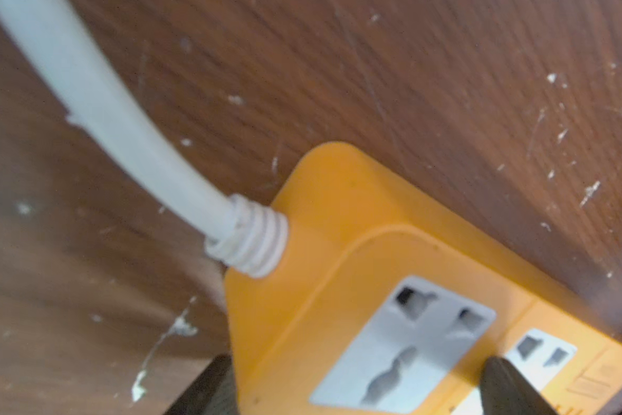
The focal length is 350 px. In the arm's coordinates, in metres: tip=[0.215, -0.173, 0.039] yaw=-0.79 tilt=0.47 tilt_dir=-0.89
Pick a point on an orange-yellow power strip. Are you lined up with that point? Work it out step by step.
Orange-yellow power strip: pixel (394, 296)
Spot straight below the gripper: (357, 358)
Offset right in the picture: about 0.001 m
Offset up in the picture: about 0.036 m
Picture right, in the arm's axes = (cos(yaw), sin(yaw)) = (cos(-0.79), sin(-0.79)) = (0.704, -0.710)
Picture up, in the arm's axes = (-sin(yaw), cos(yaw)) = (0.710, 0.704)
Move = offset right * picture right + offset up * picture up = 0.001 * (0.704, -0.710) + 0.036 * (0.710, 0.704) = (0.026, 0.025) m
Goal = tip + move = (0.215, -0.173) + (0.026, 0.025) = (0.241, -0.148) m
Distance to move = sqrt(0.026^2 + 0.025^2) = 0.036 m
Lined up (within 0.02 m)? 0.036 >= 0.02, so no
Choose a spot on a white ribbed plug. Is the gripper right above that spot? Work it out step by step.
White ribbed plug: pixel (249, 250)
Spot straight below the gripper: (357, 358)
Offset right in the picture: about -0.022 m
Offset up in the picture: about 0.046 m
Picture right, in the arm's axes = (cos(yaw), sin(yaw)) = (cos(-0.79), sin(-0.79)) = (0.704, -0.710)
Picture up, in the arm's axes = (-sin(yaw), cos(yaw)) = (0.710, 0.704)
Move = offset right * picture right + offset up * picture up = -0.022 * (0.704, -0.710) + 0.046 * (0.710, 0.704) = (0.017, 0.048) m
Goal = tip + move = (0.215, -0.173) + (0.017, 0.048) = (0.232, -0.125) m
Distance to move = sqrt(0.017^2 + 0.048^2) = 0.051 m
Lined up (within 0.02 m)? 0.051 >= 0.02, so no
